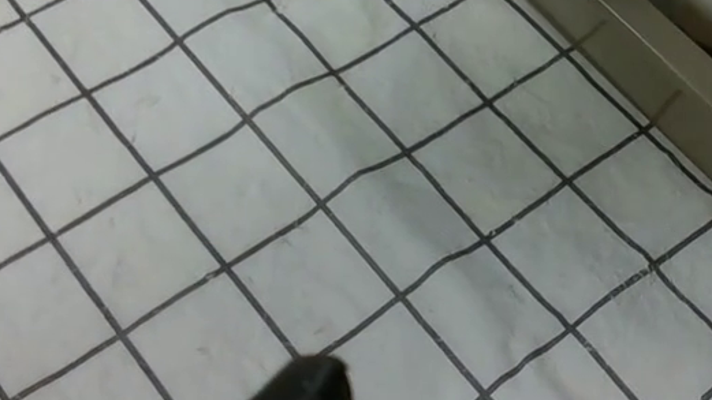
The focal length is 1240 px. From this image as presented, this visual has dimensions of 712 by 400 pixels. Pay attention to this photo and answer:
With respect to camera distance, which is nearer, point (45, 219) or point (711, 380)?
point (711, 380)

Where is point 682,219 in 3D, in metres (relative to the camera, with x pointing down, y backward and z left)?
(0.008, -0.450, -0.120)

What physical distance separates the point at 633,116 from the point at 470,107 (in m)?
0.064

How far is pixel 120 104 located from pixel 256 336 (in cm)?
11.4

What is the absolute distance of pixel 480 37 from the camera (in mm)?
503

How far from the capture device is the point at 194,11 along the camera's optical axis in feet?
1.696

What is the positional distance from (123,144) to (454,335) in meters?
0.146

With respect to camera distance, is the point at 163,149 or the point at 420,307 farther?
the point at 163,149

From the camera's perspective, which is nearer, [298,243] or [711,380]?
[711,380]

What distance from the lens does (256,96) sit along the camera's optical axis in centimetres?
49.2

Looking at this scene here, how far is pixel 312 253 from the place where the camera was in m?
0.453

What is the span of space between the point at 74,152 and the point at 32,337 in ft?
0.245

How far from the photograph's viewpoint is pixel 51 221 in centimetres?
46.7

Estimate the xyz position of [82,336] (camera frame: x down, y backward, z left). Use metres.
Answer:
(0.045, -0.442, 0.089)

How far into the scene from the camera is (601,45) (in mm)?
468

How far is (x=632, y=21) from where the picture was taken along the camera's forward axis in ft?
1.268

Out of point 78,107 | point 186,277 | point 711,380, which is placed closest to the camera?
point 711,380

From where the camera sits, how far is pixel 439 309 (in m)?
0.437

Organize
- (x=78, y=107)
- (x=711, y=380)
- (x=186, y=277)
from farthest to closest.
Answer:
(x=78, y=107) → (x=186, y=277) → (x=711, y=380)

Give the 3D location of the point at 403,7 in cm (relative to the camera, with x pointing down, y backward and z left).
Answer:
(-7.9, -51.3, -1.9)

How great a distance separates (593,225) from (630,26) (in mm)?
93

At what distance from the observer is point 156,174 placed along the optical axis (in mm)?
475

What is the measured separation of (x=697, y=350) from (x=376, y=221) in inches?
4.89
